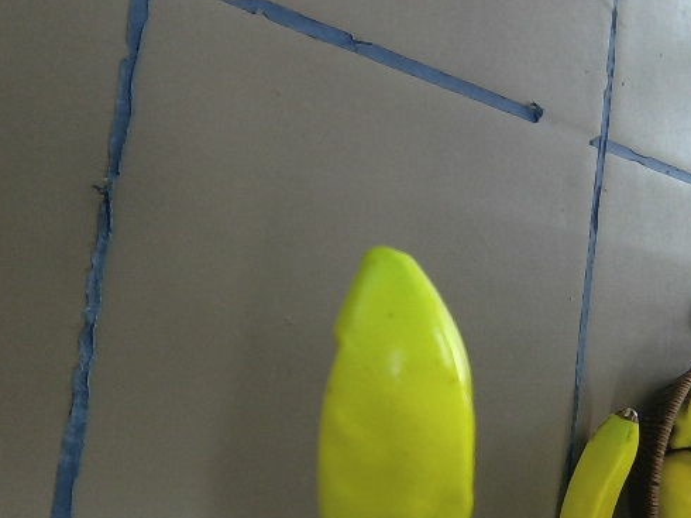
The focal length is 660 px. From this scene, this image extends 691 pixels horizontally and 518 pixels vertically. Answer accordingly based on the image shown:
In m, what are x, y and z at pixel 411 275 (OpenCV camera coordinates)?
(0.016, 0.004, 0.156)

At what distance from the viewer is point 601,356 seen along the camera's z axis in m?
0.56

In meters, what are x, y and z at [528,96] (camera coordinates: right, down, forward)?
(0.135, -0.120, 0.482)

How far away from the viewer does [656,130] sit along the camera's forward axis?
23.51 inches

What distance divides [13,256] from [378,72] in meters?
0.23

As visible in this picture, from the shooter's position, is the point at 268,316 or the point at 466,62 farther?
the point at 466,62

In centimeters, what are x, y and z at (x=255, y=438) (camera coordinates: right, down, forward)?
(-4.8, 9.7, 35.9)

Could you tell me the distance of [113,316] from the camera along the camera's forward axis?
0.31m

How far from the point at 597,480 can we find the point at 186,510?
1.084 ft

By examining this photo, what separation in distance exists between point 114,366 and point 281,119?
0.15 meters

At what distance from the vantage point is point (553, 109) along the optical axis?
19.76 inches

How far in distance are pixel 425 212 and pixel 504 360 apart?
135 millimetres

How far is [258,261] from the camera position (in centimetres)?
35.3

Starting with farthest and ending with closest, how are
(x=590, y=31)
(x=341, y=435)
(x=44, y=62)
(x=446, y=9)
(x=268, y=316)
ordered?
(x=590, y=31) → (x=446, y=9) → (x=268, y=316) → (x=44, y=62) → (x=341, y=435)

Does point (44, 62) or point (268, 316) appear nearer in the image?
point (44, 62)

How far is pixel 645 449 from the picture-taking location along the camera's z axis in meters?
0.56

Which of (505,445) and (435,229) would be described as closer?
(435,229)

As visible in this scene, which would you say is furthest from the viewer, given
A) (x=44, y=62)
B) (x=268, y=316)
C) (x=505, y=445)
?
(x=505, y=445)

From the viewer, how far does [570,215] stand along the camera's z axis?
1.712 feet

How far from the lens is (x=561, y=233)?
51.7cm

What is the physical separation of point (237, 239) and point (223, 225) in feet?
0.04

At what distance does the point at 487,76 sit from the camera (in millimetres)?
454

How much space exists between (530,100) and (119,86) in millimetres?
306
